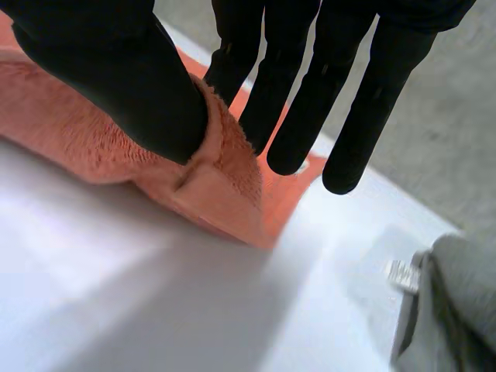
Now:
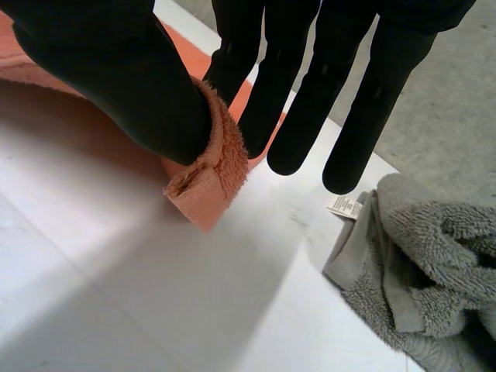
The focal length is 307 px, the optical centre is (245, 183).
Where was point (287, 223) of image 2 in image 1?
[345, 301]
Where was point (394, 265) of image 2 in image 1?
[474, 359]
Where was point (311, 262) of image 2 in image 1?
[375, 349]
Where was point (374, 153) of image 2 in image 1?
[418, 201]
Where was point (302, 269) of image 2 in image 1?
[368, 361]
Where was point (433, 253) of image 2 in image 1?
out of view
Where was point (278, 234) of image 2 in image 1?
[337, 316]
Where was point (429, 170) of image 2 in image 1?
[481, 220]
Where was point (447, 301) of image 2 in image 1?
out of view
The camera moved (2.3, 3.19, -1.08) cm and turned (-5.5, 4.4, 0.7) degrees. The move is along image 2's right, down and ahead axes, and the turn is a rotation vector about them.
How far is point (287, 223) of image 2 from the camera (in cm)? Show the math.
Match in image 1: (345, 301)
Lens distortion: small
Without the rotation = (345, 301) rotated by (5.5, -4.4, -0.7) degrees = (318, 265)
Parallax in y = 265 − 223 = 42 px
Pixels from centre = 265 − 183 = 82 px
Depth = (focal length × move down − pixels from centre × move ahead) ÷ parallax = (307 × 3.19 − 82 × (-1.08)) ÷ 42 = (979.33 − (-88.56)) ÷ 42 = 1067.89 ÷ 42 = 25.4 cm
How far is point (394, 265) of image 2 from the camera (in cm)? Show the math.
Match in image 1: (474, 359)
Lens distortion: small
Without the rotation = (474, 359) rotated by (5.5, -4.4, -0.7) degrees = (432, 312)
Parallax in y = 312 − 265 = 47 px
Pixels from centre = 312 − 183 = 129 px
Depth = (focal length × move down − pixels from centre × move ahead) ÷ parallax = (307 × 3.19 − 129 × (-1.08)) ÷ 47 = (979.33 − (-139.32)) ÷ 47 = 1118.65 ÷ 47 = 23.8 cm
